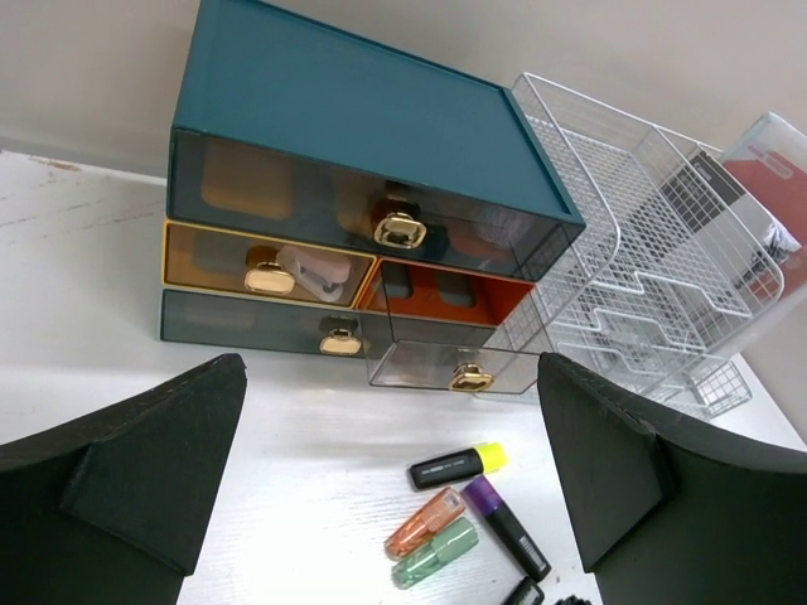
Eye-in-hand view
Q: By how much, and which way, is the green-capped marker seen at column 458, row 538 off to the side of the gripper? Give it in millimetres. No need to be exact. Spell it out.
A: right by fifty-one millimetres
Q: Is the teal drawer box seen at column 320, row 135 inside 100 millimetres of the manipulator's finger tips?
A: no
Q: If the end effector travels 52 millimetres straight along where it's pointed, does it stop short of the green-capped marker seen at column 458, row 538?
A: no
